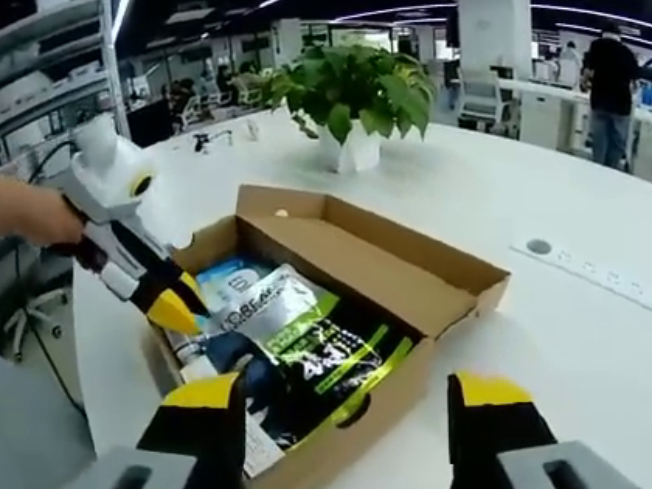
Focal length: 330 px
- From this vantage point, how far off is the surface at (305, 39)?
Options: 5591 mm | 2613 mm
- 5591 mm
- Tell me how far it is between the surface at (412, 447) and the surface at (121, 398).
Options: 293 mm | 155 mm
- 293 mm
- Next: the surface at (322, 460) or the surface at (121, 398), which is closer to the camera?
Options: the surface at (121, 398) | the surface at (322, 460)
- the surface at (322, 460)
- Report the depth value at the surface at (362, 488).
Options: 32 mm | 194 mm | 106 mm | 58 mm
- 194 mm
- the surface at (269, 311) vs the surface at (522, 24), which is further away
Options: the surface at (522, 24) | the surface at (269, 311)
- the surface at (522, 24)
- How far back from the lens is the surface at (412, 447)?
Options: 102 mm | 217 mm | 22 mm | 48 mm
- 217 mm
